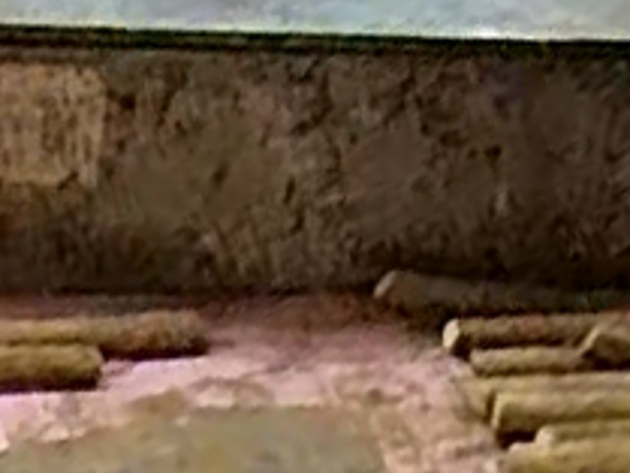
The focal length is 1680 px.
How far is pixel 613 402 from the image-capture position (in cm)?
84.7

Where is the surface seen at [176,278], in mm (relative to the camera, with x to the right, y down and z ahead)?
(-76, 23, 922)

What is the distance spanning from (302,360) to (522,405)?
0.123 meters

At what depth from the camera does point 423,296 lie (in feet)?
3.050

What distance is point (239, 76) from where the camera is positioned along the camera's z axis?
2.812 ft

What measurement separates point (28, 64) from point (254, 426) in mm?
213

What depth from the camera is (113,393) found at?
33.09 inches

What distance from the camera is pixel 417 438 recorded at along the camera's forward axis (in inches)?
33.38

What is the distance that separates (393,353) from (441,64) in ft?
0.514

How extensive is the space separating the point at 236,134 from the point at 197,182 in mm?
36

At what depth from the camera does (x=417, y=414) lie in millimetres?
867

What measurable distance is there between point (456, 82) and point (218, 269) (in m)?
0.166

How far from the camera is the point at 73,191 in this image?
88.7 cm

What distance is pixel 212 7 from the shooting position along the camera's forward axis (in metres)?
0.872

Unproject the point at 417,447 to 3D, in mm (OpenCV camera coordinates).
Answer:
(52, 106, 841)

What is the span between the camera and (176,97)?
2.811 feet

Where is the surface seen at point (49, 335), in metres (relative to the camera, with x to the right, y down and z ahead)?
(-0.136, 0.051, 0.853)

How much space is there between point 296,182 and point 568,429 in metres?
0.201
